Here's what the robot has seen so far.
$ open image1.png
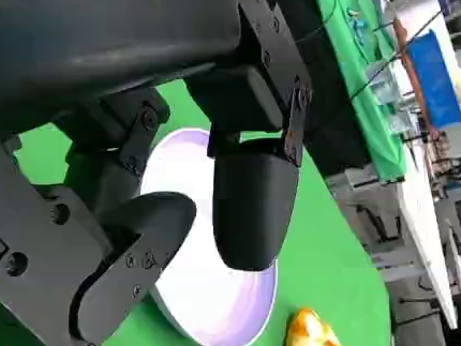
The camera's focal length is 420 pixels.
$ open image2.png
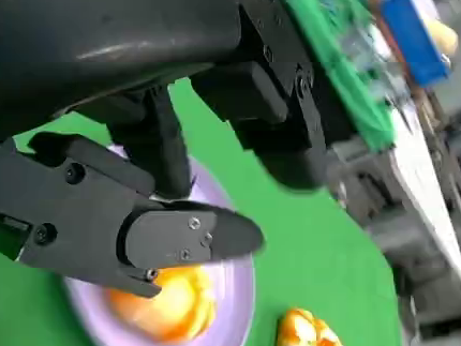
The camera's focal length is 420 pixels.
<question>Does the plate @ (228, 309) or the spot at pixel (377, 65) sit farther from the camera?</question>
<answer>the spot at pixel (377, 65)</answer>
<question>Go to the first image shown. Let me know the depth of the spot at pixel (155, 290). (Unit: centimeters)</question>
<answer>29.4 centimetres</answer>
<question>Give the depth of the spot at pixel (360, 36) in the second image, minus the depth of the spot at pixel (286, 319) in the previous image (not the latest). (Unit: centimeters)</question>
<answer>44.6 centimetres</answer>
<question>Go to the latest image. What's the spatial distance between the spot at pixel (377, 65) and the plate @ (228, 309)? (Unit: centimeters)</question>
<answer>78.2 centimetres</answer>
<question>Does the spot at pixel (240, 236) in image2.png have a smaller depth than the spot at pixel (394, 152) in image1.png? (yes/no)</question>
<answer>yes</answer>
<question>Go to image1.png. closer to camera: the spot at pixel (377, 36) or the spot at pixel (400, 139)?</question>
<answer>the spot at pixel (400, 139)</answer>
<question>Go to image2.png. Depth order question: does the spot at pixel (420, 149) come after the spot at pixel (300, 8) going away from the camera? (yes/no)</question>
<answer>yes</answer>
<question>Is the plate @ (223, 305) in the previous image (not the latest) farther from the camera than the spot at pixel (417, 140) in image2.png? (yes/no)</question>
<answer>no</answer>
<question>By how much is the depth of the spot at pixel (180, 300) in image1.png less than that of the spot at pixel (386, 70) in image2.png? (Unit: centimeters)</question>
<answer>65.1 centimetres</answer>
